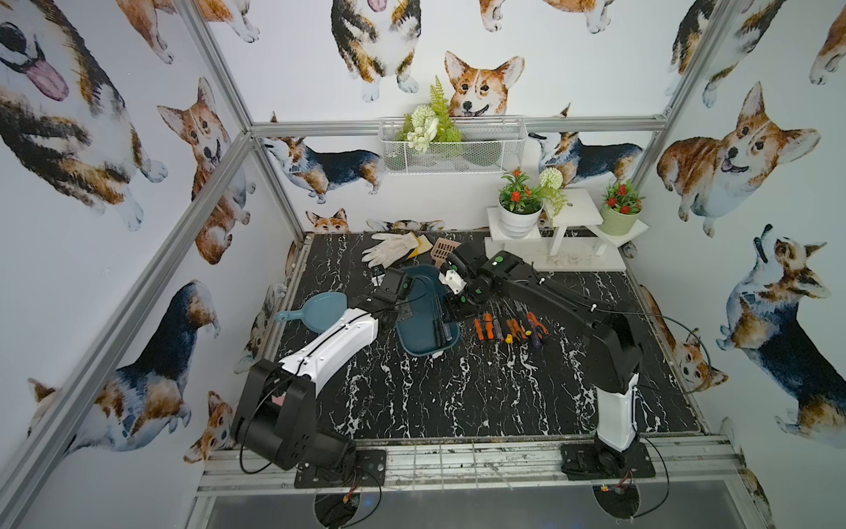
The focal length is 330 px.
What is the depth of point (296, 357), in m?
0.479
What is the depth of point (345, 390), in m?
0.873
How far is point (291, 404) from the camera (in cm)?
42.6
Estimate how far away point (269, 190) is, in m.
1.070
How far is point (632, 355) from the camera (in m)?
0.530
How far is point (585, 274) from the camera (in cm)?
112.1
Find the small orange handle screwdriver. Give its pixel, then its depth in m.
(517, 325), 0.967 m
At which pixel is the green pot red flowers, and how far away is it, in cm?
(620, 210), 93.9 cm
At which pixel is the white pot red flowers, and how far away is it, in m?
(520, 205), 0.889 m
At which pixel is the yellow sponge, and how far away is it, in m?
(424, 244), 1.193 m
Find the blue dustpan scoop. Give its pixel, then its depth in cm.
(315, 312), 102.9 cm
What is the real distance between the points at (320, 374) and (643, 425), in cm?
79.2
